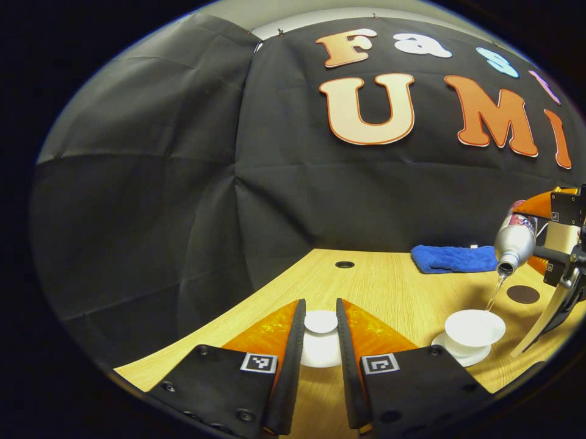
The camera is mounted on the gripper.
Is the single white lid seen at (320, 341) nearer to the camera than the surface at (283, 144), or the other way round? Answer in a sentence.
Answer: Of the surface at (283, 144) and the single white lid seen at (320, 341), nearest the camera position is the single white lid seen at (320, 341).
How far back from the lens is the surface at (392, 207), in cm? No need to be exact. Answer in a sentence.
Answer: The surface at (392, 207) has a depth from the camera of 56 cm.
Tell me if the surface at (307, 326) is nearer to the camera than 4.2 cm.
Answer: No.
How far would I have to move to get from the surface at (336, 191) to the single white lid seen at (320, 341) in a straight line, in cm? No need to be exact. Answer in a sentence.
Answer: The estimated distance from the single white lid seen at (320, 341) to the surface at (336, 191) is 58 cm.
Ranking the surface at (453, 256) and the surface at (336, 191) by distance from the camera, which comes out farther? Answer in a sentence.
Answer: Of the surface at (453, 256) and the surface at (336, 191), the one sitting further away is the surface at (336, 191).
